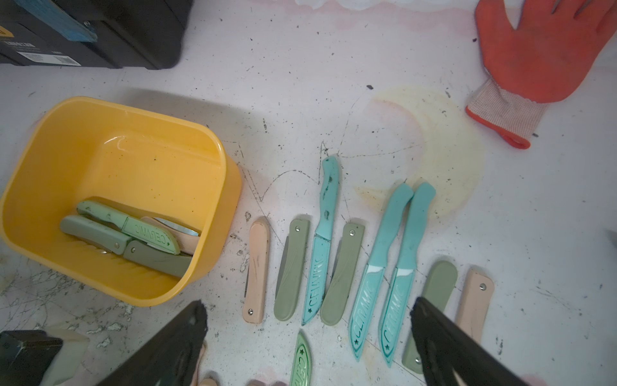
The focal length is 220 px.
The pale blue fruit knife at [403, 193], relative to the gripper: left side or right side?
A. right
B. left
A. right
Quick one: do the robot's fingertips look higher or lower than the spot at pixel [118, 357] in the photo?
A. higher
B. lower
A. higher
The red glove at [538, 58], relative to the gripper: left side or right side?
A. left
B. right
B. right
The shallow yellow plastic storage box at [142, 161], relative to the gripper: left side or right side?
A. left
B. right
A. left
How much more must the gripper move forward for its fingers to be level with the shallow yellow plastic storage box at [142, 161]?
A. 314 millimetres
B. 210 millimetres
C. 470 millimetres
B. 210 millimetres
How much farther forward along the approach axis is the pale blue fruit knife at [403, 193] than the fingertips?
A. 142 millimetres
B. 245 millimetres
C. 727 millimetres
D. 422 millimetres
A. 142 millimetres
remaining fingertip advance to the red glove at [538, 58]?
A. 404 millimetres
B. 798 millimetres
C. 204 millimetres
C. 204 millimetres
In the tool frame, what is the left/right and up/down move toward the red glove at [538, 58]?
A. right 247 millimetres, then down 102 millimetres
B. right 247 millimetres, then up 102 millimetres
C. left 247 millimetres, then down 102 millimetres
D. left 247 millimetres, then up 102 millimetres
B. right 247 millimetres, then up 102 millimetres
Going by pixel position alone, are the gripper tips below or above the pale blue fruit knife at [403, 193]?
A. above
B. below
B. below
